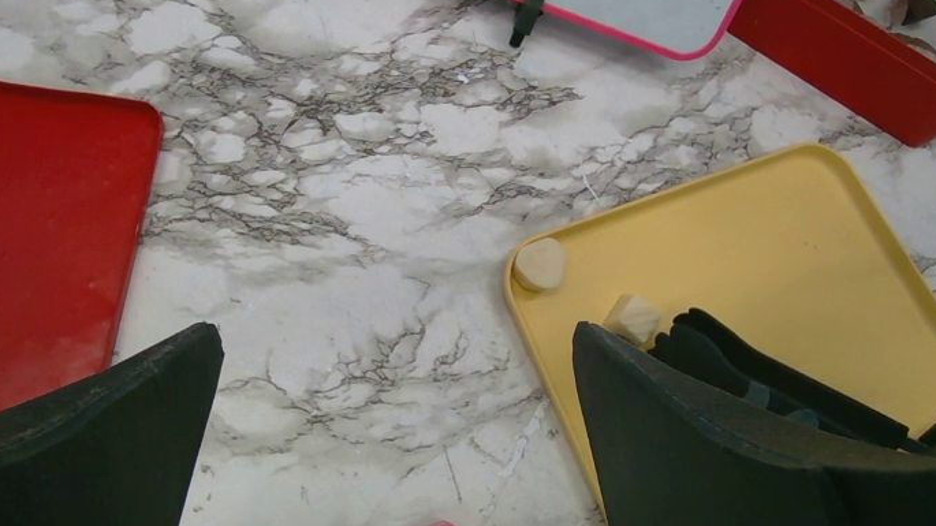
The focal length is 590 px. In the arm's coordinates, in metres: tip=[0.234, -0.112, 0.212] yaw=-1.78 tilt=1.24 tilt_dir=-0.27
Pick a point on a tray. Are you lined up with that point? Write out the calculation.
Tray: pixel (765, 246)
Where the gripper would land, going straight down: (345, 420)
Offset right in the image ≈ 0.295 m
Offset up in the image ≈ 0.125 m
Image right, in the arm's axes = (cos(yaw), sin(yaw)) = (cos(-1.78), sin(-1.78)) = (-0.208, -0.978)
Image up, in the arm's axes = (-sin(yaw), cos(yaw)) = (0.978, -0.208)
Move = offset right * image right + offset up * image up = 0.295 * (-0.208, -0.978) + 0.125 * (0.978, -0.208) = (0.061, -0.315) m
Target = tip + move = (0.234, -0.112) + (0.061, -0.315) = (0.295, -0.427) m
Length of the move = sqrt(0.061^2 + (-0.315)^2) = 0.321 m
Lined up (within 0.02 m)? 0.321 >= 0.02, so no
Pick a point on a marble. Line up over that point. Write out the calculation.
Marble: pixel (383, 144)
Where the gripper would land, going straight down: (345, 420)
Offset right in the image ≈ 0.017 m
Offset up in the image ≈ 0.179 m
Image right, in the arm's axes = (cos(yaw), sin(yaw)) = (cos(-1.78), sin(-1.78)) = (-0.208, -0.978)
Image up, in the arm's axes = (-sin(yaw), cos(yaw)) = (0.978, -0.208)
Move = offset right * image right + offset up * image up = 0.017 * (-0.208, -0.978) + 0.179 * (0.978, -0.208) = (0.172, -0.054) m
Target = tip + move = (0.234, -0.112) + (0.172, -0.054) = (0.406, -0.166) m
Length of the move = sqrt(0.172^2 + (-0.054)^2) = 0.180 m
Lined up before moving (within 0.02 m)? 0.180 >= 0.02, so no
